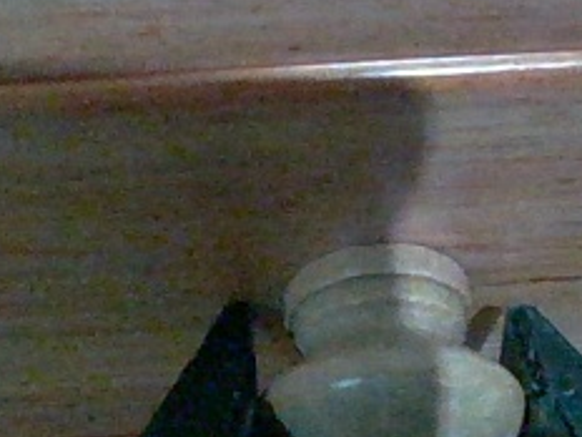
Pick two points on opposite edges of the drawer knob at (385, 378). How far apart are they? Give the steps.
Physical size ≈ 1.9 cm
Edge pixels: (270, 402), (488, 358)
Apparent size = √((488 − 270)² + (402 − 358)²) = 222 px
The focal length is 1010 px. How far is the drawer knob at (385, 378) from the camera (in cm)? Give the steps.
Depth = focal length × physical size ÷ apparent size = 1010 × 1.9 ÷ 222 = 8.6 cm
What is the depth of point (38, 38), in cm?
7.1
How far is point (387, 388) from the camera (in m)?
0.083
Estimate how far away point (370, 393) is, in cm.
8.3
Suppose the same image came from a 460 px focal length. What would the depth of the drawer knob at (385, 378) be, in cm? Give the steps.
Depth = focal length × physical size ÷ apparent size = 460 × 1.9 ÷ 222 = 3.9 cm
